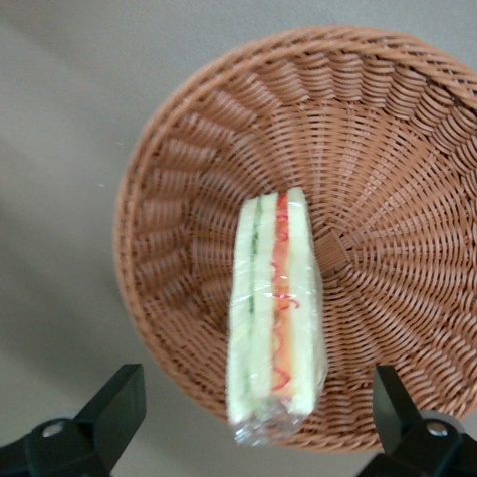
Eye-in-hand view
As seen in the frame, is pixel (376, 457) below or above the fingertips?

below

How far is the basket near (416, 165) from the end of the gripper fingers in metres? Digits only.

0.188

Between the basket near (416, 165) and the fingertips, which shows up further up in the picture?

the basket near (416, 165)

